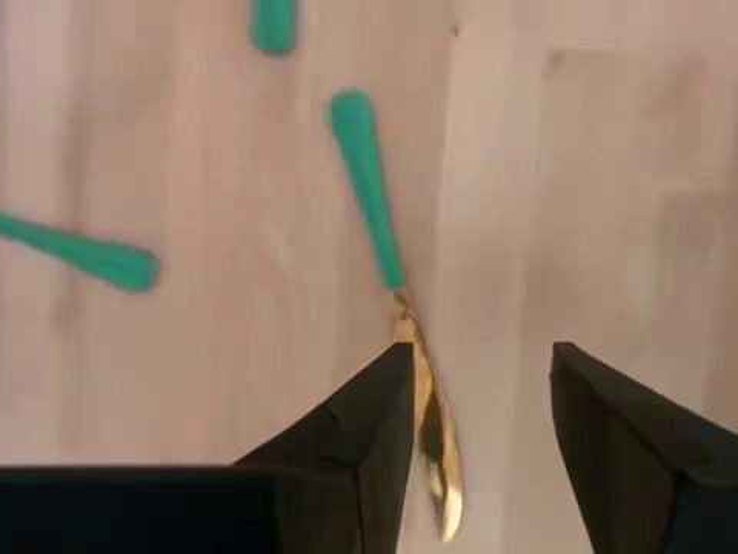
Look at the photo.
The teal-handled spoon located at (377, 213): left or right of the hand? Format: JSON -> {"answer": "left"}
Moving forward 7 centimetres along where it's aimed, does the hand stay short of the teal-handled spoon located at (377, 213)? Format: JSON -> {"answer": true}
